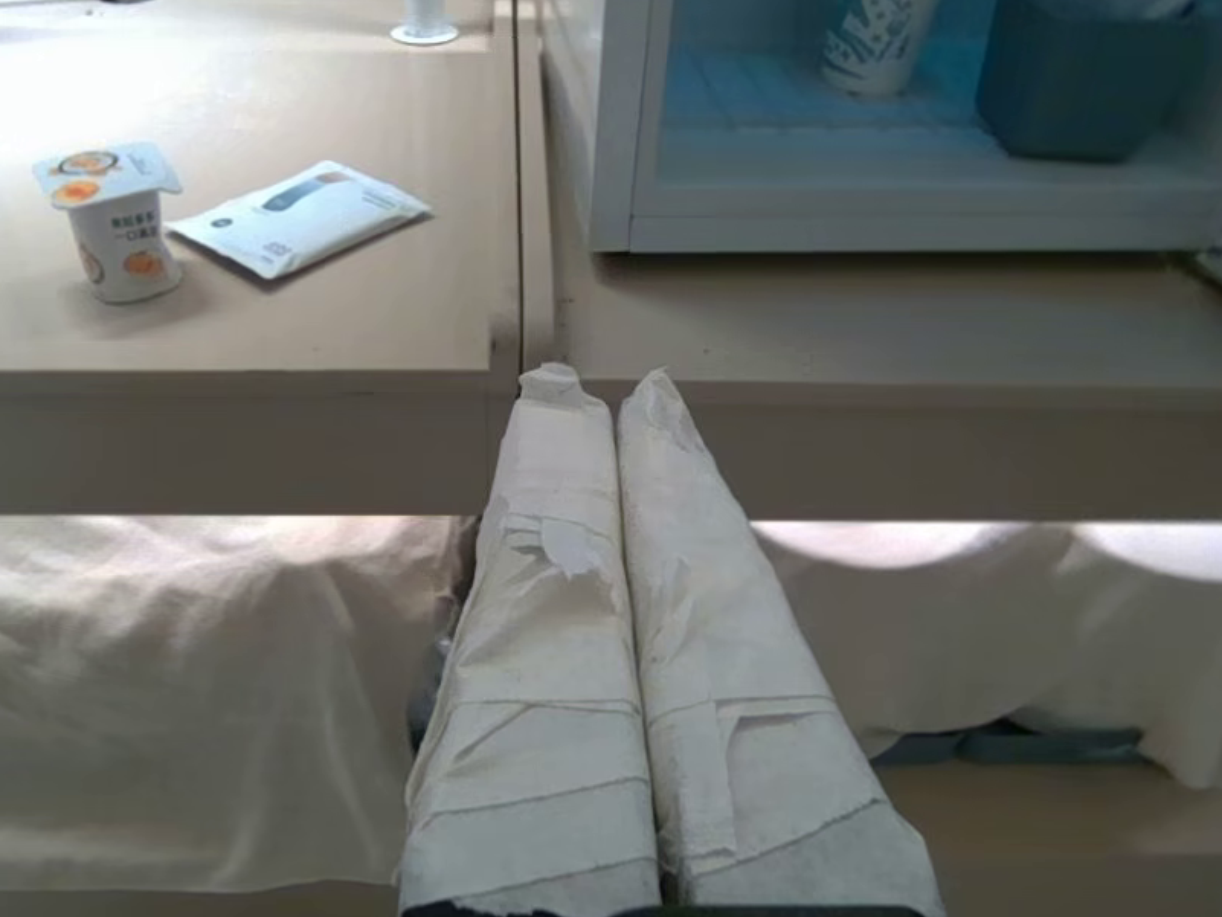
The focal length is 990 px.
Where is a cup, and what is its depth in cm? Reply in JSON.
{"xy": [882, 11], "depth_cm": 56.6}
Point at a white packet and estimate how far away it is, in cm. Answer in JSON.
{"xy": [299, 220], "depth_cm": 57.5}
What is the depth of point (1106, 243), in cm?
55.0
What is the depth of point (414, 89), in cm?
75.0
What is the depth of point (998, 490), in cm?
53.8
